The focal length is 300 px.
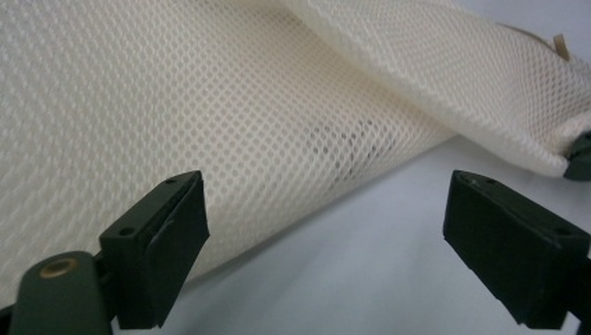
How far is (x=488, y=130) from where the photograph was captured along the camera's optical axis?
156 mm

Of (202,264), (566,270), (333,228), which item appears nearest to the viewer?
(566,270)

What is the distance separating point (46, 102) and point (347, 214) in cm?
14.2

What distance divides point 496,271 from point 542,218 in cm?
1.8

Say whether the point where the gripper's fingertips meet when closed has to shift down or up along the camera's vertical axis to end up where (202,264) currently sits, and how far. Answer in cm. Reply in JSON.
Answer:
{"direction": "down", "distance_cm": 2.7}

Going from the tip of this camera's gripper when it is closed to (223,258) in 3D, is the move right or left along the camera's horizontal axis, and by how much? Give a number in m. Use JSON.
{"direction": "left", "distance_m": 0.038}

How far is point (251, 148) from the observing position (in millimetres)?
135

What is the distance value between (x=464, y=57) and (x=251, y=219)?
15.2 cm

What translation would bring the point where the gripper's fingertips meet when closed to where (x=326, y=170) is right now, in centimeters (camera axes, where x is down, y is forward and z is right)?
(-0.6, 3.2, 0.5)

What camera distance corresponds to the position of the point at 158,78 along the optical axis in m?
0.155

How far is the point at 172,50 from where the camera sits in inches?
6.45

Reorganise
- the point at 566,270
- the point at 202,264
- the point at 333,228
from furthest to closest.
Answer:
the point at 333,228, the point at 202,264, the point at 566,270

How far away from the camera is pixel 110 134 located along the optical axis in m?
0.127

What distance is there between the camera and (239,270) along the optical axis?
0.446 ft

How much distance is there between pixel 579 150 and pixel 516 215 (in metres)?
0.138

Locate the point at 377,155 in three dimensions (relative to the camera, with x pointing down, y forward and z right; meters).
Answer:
(-0.006, 0.157, 0.042)

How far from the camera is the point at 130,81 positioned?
0.479 feet

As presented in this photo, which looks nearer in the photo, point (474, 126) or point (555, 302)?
point (555, 302)

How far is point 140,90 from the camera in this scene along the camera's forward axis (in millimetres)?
145

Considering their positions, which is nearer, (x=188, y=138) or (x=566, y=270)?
(x=566, y=270)

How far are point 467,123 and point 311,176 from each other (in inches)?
3.47

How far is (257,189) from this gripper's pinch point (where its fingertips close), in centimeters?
2.7

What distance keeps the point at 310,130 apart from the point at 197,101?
5.8cm

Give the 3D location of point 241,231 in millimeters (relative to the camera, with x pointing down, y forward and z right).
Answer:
(25, 118, -21)

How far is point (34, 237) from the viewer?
0.097m

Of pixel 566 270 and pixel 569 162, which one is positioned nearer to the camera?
pixel 566 270

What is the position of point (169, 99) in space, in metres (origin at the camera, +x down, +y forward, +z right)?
(-0.033, 0.148, -0.062)
